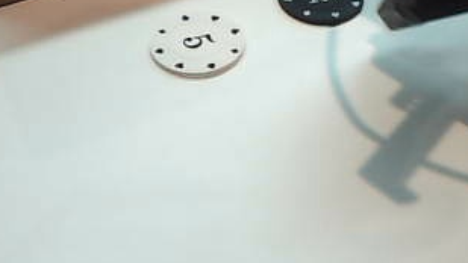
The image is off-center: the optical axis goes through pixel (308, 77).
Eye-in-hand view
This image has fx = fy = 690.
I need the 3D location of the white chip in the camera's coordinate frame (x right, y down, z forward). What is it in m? -0.043, -0.013, 0.277
